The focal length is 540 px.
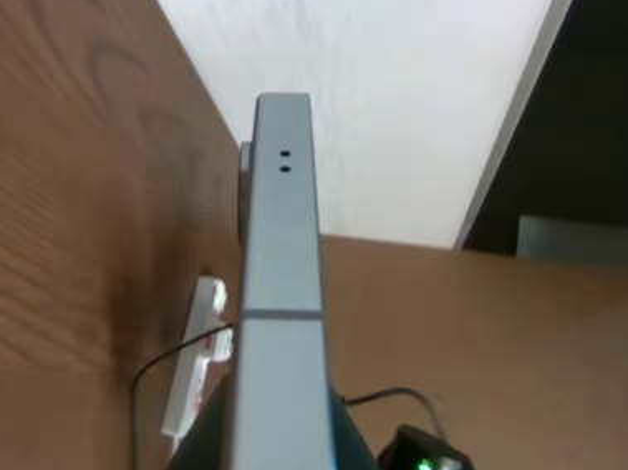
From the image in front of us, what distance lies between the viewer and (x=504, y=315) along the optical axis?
1.053 meters

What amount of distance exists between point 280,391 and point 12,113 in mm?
350

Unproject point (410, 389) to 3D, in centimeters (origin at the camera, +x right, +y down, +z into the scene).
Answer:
(17.9, 29.2, 104.6)

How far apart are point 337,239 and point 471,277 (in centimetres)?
28.0

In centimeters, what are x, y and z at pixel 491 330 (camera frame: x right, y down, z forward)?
(33.1, 17.8, 105.0)

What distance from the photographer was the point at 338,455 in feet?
0.218

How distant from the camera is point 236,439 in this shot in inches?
2.52

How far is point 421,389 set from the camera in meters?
1.042

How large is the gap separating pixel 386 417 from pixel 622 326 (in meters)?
0.452

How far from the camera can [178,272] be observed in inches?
25.82

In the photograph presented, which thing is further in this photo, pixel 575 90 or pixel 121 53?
pixel 575 90

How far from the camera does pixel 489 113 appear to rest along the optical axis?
618 mm

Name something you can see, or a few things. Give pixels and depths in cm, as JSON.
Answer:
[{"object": "white socket", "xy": [194, 363], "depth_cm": 69.3}]

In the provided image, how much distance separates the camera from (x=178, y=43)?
22.21 inches

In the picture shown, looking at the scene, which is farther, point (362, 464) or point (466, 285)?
point (466, 285)

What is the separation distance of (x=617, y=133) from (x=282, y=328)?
107.7 centimetres

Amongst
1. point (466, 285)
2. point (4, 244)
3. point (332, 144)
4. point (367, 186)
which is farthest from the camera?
point (466, 285)

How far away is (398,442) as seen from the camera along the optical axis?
0.445m
